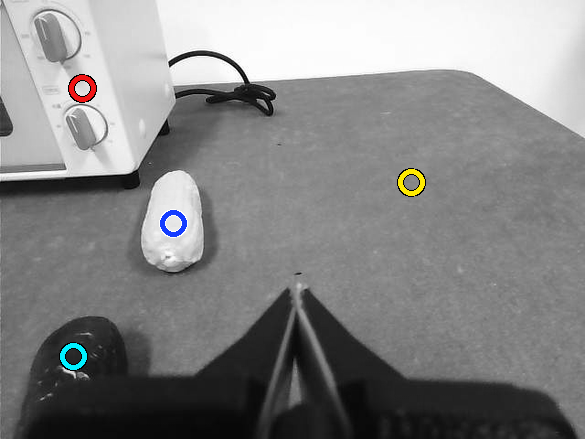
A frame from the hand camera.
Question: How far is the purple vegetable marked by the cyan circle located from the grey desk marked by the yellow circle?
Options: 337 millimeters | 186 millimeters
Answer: 337 millimeters

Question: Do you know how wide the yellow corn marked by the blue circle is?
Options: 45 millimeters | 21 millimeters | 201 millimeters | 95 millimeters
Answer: 45 millimeters

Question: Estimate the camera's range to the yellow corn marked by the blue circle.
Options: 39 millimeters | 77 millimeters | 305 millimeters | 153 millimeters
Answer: 305 millimeters

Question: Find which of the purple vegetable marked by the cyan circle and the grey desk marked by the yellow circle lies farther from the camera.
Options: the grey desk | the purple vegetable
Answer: the grey desk

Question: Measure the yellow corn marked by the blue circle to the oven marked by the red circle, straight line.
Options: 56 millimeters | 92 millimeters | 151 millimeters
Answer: 151 millimeters

